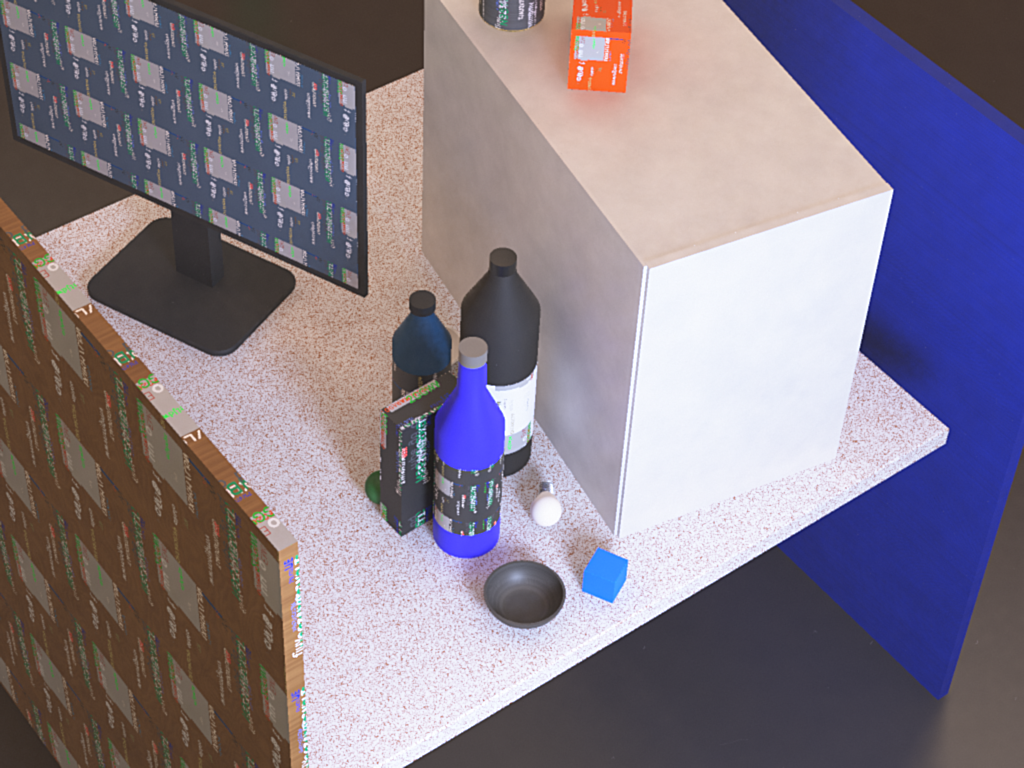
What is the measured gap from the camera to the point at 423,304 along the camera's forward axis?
98.47 inches

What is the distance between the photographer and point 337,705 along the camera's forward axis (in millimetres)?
2391

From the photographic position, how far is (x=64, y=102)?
2.701m

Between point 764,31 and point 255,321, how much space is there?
74.8cm

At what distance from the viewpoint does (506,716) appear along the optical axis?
10.424ft

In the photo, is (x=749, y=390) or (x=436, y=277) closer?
(x=749, y=390)

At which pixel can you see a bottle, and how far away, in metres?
[509, 346], 2.461 metres

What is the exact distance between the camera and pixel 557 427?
2.623 meters

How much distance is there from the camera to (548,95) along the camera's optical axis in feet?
7.993

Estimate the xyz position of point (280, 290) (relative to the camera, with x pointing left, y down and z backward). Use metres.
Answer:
(0.287, -0.116, -2.802)

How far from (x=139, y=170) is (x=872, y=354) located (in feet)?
3.253

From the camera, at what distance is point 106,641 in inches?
102.09

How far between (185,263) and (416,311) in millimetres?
426

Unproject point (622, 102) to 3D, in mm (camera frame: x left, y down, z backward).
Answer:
(-119, -303, -2433)

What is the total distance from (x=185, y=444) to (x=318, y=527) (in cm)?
52.2

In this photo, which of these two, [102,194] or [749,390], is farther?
[102,194]

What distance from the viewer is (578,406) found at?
2541 mm

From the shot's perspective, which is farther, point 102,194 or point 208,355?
point 102,194
